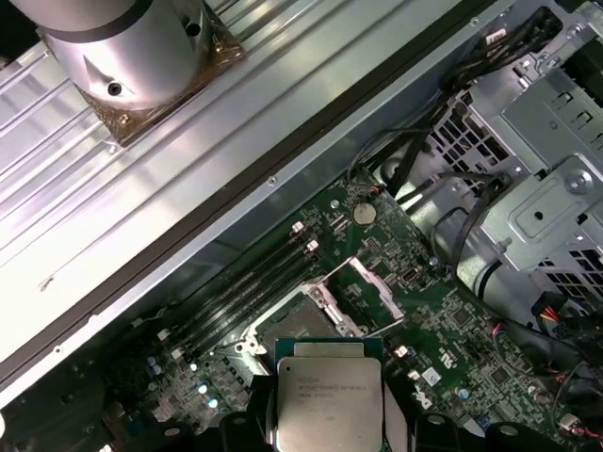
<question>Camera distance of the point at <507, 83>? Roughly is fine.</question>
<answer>~10in</answer>
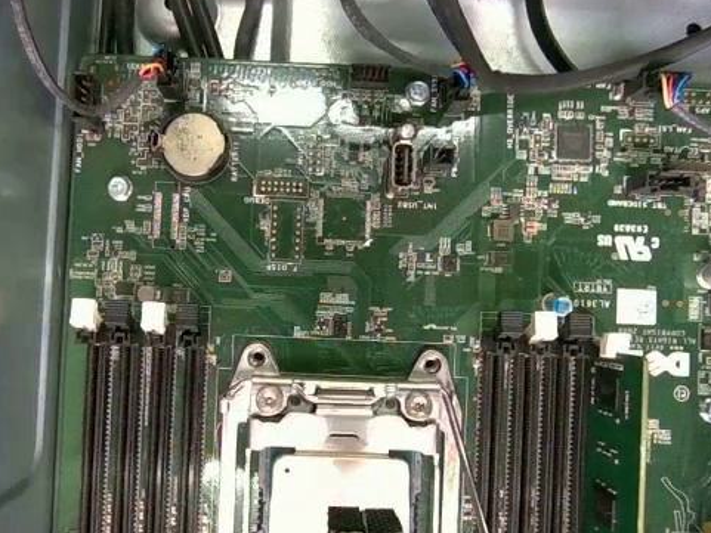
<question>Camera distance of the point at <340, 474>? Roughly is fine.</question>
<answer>~7in</answer>
